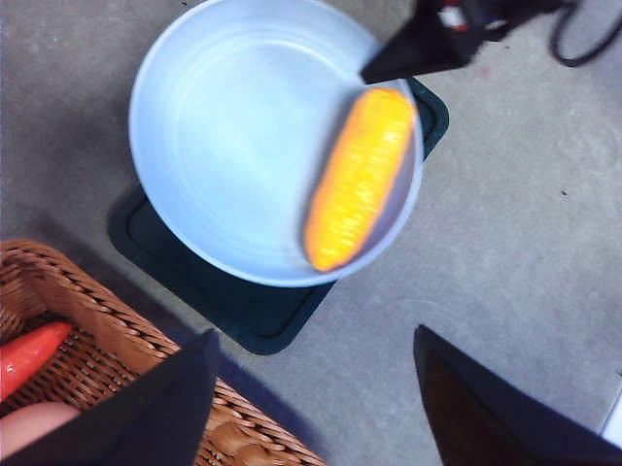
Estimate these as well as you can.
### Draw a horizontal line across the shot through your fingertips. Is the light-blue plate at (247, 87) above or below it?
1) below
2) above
2

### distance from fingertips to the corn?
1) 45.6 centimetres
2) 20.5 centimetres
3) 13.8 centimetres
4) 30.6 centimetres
2

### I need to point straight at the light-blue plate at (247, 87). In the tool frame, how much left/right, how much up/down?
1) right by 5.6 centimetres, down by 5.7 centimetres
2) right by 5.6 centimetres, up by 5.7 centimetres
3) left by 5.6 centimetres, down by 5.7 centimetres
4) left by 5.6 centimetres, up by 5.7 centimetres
4

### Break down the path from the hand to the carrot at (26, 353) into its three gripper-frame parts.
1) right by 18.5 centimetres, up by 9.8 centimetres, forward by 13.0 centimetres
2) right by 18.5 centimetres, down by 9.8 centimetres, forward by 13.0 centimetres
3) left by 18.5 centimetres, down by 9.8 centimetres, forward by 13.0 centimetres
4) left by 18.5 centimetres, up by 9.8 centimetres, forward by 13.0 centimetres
3

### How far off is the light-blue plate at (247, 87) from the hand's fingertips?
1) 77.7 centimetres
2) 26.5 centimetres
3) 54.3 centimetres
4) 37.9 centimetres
2

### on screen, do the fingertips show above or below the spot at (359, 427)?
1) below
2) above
2

